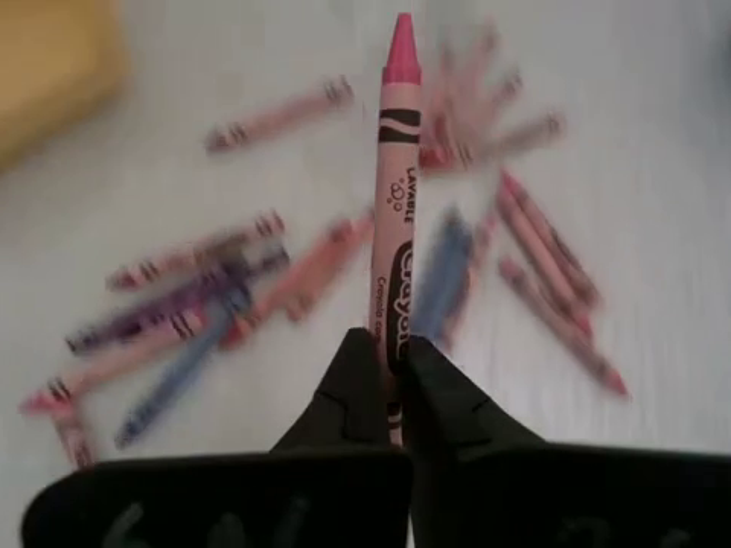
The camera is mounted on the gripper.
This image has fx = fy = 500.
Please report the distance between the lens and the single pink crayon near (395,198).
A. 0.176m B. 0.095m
B.
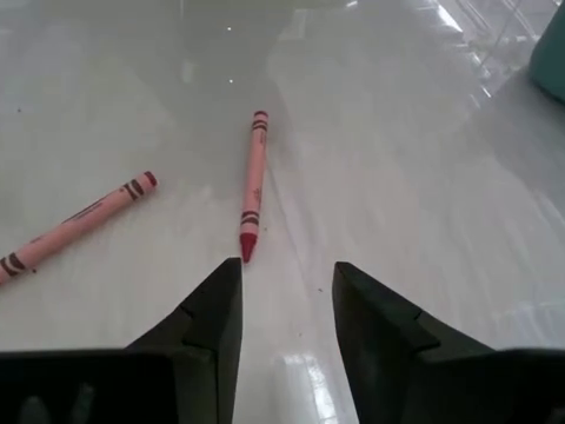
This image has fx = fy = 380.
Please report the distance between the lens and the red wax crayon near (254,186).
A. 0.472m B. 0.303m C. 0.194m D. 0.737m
C.
